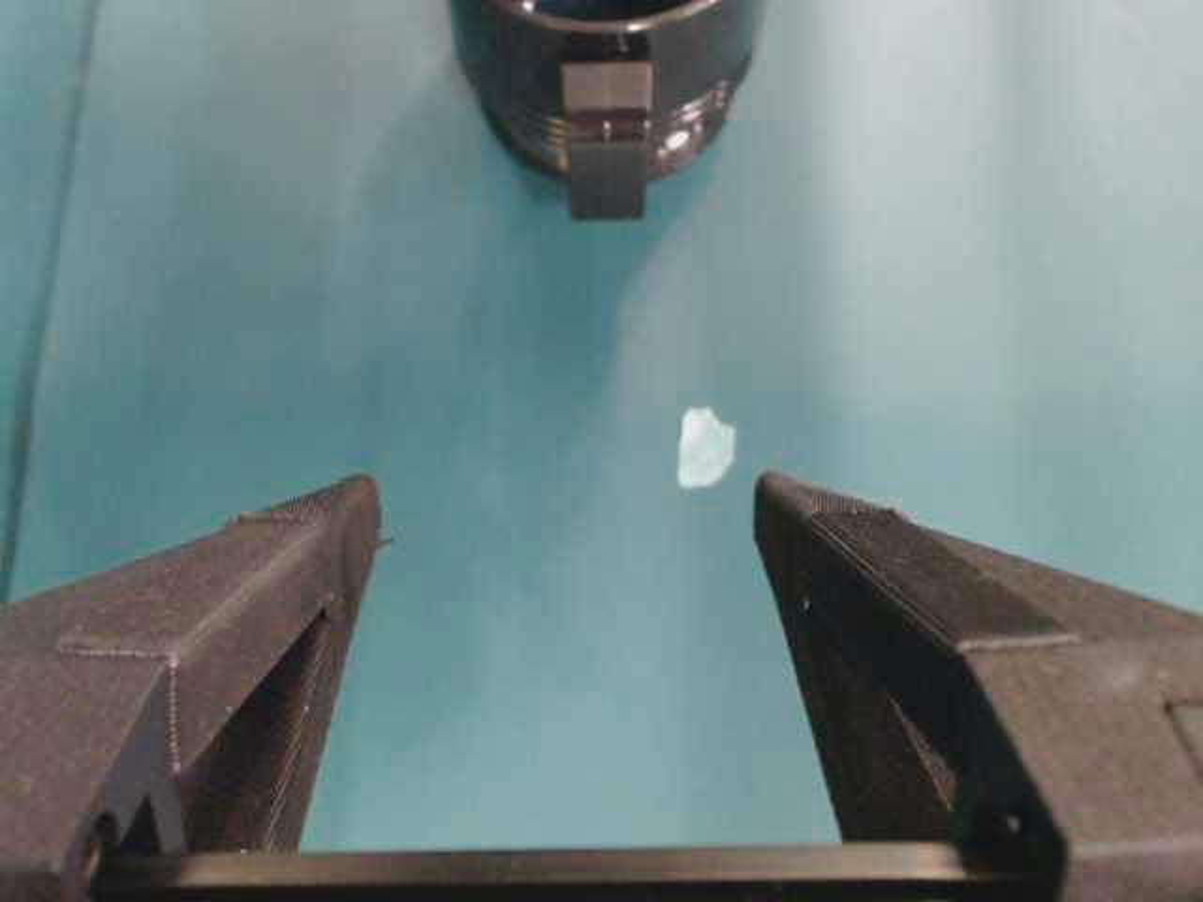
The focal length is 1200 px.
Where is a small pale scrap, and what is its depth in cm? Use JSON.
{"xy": [703, 448], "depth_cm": 26.8}
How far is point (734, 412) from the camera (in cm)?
27.1
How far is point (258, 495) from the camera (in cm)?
26.8
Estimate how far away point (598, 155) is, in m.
0.225
